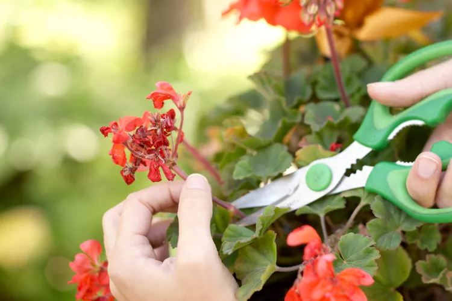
1. I'm curious how wide the metal scissor blade at column 270, row 191 is.
0.013 metres.
2. What width must the gripper clear to close on the reddish stem at column 336, row 64?
0.005 metres.
3. how big is the red flower cluster at column 147, row 137 lengthwise
a: 0.066 metres b: 0.024 metres c: 0.015 metres d: 0.040 metres
a: 0.066 metres
4. Determine the physical width of the scissor pivot screw at column 319, row 177.
a: 0.017 metres b: 0.032 metres
a: 0.017 metres
5. Could you tell me how long the yellowing leaf at column 393, row 23 is in the real world?
a: 0.072 metres b: 0.156 metres c: 0.339 metres
a: 0.072 metres
6. Please tell me whether the yellowing leaf at column 393, row 23 or the scissor pivot screw at column 319, row 177 is farther from the camera.
a: the scissor pivot screw b: the yellowing leaf
b: the yellowing leaf
